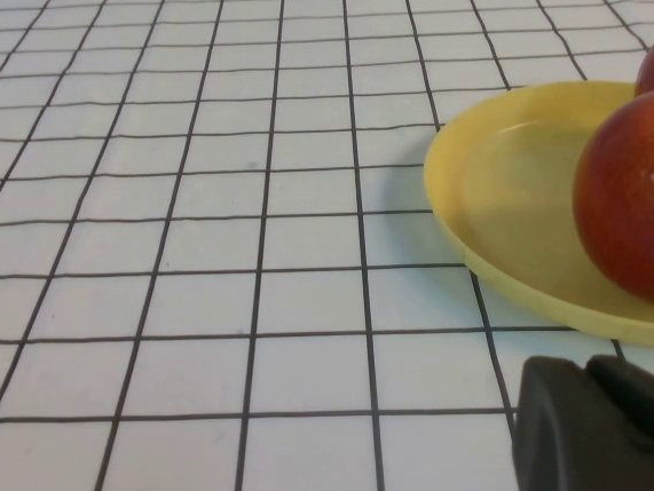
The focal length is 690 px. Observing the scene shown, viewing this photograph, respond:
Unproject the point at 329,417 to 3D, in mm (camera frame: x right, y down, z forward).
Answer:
(1, 62, 248)

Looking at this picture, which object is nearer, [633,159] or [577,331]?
[633,159]

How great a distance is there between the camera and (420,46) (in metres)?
0.474

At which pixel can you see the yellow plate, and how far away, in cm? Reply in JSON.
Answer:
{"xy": [496, 197], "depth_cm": 33.9}

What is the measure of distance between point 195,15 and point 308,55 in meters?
0.115

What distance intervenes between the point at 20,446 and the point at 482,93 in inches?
12.39

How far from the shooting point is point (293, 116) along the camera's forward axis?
411mm

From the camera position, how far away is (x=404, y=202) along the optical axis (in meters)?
0.344

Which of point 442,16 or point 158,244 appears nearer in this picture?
point 158,244

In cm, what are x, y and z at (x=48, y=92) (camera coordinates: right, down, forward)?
(-17.9, -9.9, 44.7)

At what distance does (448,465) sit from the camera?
232 mm

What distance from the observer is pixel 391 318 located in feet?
0.931

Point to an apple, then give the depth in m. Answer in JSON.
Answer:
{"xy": [633, 202], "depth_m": 0.247}

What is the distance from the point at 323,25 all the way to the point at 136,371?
325 mm

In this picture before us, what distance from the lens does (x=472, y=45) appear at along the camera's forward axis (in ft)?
1.548

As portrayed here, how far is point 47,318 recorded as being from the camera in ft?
0.959

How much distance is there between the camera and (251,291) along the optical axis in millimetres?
300

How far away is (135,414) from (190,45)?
1.034ft

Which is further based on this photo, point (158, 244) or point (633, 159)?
point (158, 244)
